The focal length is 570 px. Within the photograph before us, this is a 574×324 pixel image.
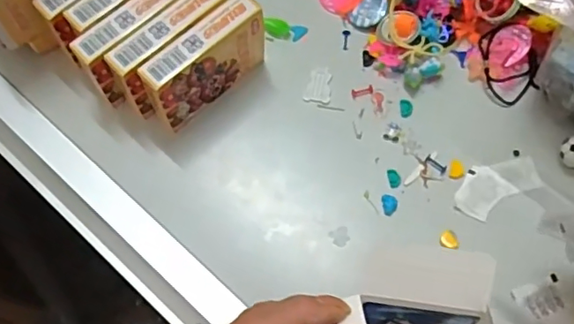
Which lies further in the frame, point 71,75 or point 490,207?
point 71,75

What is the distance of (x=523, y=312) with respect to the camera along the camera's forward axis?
36.9cm

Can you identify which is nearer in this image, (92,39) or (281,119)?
(92,39)

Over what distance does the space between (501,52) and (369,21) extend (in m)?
0.10

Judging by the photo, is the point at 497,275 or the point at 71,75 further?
the point at 71,75

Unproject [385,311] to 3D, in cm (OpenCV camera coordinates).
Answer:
(5.0, 7.6, 28.9)

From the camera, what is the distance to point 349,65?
1.438 feet

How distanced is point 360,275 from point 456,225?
7.5 cm

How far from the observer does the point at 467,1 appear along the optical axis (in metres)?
0.43

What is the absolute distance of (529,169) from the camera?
40.5 centimetres

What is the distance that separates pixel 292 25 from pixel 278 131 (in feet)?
0.30

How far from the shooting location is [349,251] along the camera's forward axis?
0.38 metres

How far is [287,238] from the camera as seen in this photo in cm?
39.0

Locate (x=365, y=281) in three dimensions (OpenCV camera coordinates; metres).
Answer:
(0.052, 0.079, 0.377)

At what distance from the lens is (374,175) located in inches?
15.89

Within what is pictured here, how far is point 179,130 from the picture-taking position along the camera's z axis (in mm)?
420

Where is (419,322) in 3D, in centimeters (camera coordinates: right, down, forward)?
(6.8, 8.3, 29.5)

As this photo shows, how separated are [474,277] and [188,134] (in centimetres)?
22.3

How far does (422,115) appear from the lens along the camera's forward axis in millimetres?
422

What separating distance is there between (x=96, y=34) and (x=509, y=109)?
296 mm

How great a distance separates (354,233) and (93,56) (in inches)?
8.20
